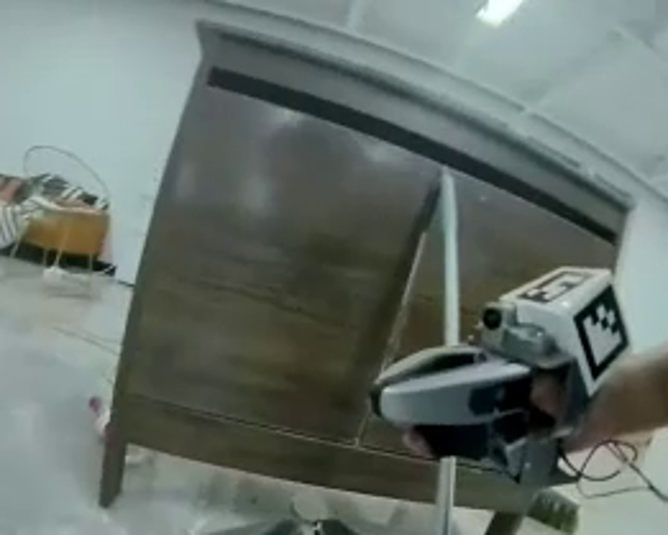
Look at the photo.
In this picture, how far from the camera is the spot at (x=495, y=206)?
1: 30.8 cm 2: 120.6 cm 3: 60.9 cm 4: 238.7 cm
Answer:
3
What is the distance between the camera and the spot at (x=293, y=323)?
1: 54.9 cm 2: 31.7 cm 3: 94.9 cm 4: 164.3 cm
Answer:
1
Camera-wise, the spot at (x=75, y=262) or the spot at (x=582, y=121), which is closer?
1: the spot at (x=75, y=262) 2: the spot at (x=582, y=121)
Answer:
1
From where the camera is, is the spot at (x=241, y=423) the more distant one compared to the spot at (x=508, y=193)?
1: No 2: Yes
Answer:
1
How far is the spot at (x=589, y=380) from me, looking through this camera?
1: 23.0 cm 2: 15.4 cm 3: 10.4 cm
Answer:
1
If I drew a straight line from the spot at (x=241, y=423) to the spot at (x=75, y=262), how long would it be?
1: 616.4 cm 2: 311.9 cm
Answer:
2
